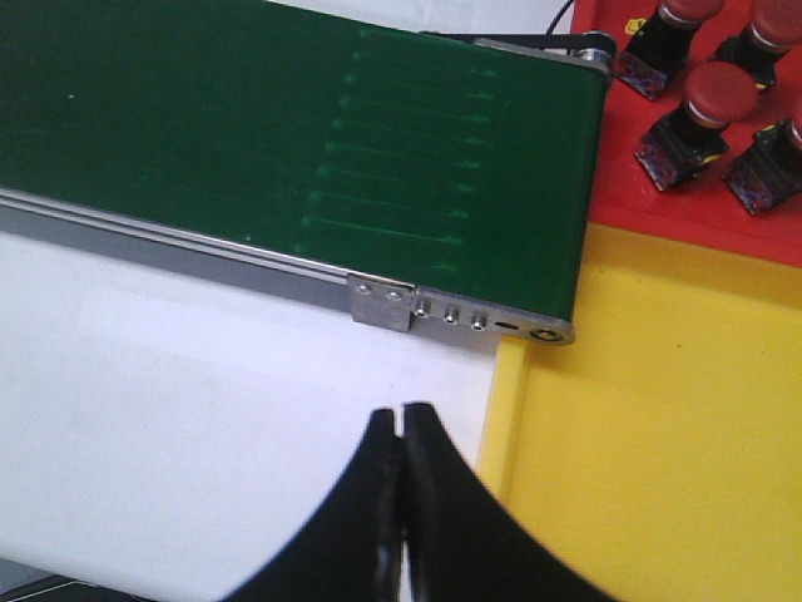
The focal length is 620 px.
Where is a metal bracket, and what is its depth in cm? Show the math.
Location: (380, 301)
Endpoints: (350, 296), (410, 309)
Size in pixels = √((410 − 350)² + (309 − 296)²) = 61 px
Real size ≈ 3.3 cm
Depth = focal length × real size ÷ size in pixels = 620 × 3.3 ÷ 61 = 33.5 cm
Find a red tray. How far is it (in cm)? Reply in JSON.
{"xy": [697, 212], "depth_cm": 39.1}
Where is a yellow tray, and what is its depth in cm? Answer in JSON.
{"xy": [642, 445], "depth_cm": 33.9}
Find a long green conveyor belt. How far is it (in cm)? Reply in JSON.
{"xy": [402, 166], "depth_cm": 32.1}
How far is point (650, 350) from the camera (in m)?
0.358
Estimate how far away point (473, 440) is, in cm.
34.1
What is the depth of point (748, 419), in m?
0.346
